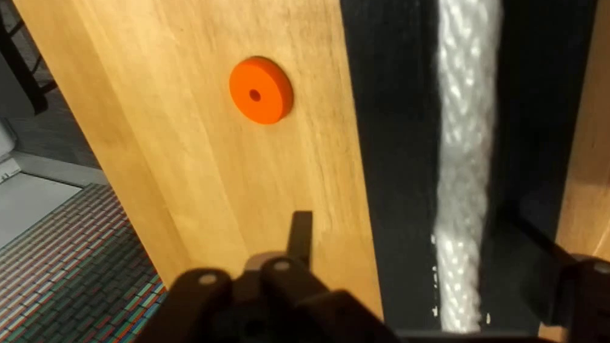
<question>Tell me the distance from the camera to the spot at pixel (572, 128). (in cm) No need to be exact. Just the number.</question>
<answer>14</answer>
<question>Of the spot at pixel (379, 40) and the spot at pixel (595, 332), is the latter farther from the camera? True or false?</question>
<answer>false</answer>
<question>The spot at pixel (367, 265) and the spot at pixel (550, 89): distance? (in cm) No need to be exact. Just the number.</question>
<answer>20</answer>
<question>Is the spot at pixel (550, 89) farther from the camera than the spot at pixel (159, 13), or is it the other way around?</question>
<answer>spot at pixel (159, 13)</answer>
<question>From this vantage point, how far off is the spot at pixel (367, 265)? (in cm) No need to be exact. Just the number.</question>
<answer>30</answer>
